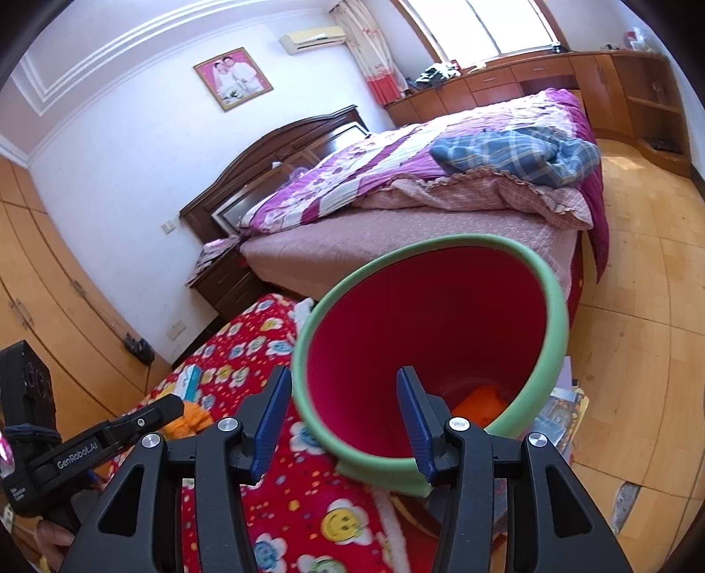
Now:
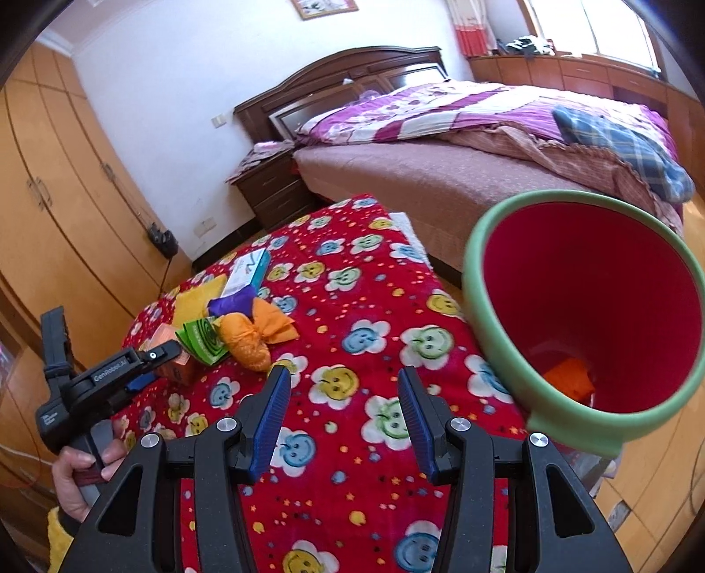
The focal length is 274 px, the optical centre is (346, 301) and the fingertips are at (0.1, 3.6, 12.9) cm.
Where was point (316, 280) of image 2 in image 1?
[226, 380]
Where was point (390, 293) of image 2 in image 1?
[260, 384]
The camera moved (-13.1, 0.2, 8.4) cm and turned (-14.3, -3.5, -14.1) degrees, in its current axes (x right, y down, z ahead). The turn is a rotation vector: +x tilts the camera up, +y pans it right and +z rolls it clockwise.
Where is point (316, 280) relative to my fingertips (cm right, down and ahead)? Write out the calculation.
Same point in image 1: (226, 380)
Lens distortion: too large to triangulate
Estimated depth ≈ 30.0 cm
Right of the camera = (x - centre x) × depth / focal length = (316 - 346) × 30.0 / 274 = -3.3 cm
Down from the camera = (y - centre y) × depth / focal length = (280 - 301) × 30.0 / 274 = -2.3 cm
Offset = (right, down, depth) - fingertips = (-3.3, -2.3, 30.0) - (0.1, 3.6, 12.9) = (-3.4, -5.9, 17.1) cm
If I closed now, would that point be between the fingertips? no
